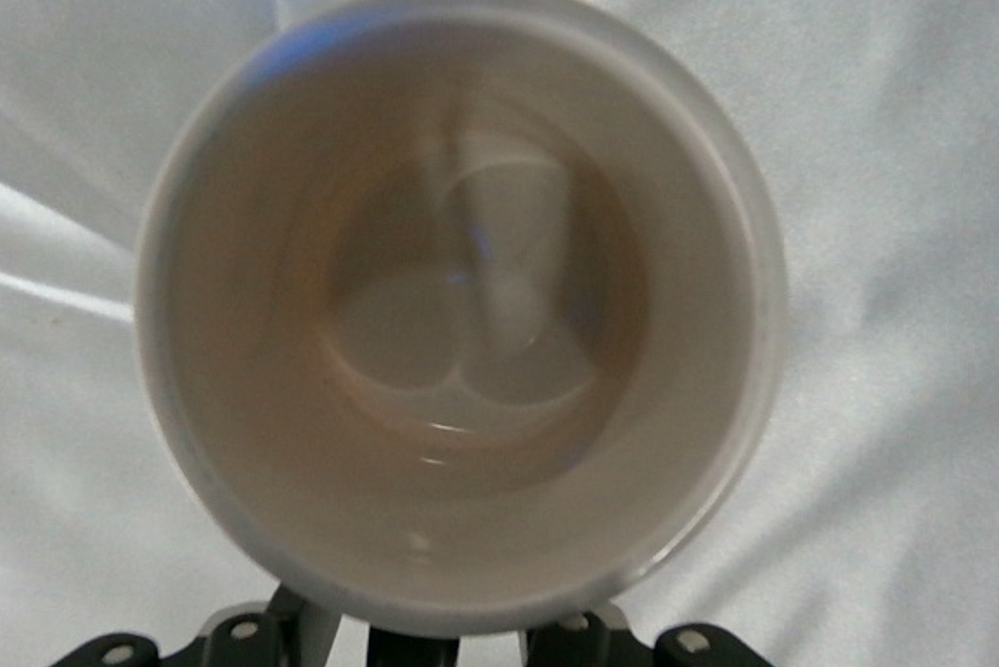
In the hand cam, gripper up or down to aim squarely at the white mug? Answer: up
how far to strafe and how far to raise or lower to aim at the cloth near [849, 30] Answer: 11.1 centimetres right and 13.4 centimetres up
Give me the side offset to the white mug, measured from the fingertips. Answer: 0.8 centimetres right
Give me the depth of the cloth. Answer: ~17.4 centimetres
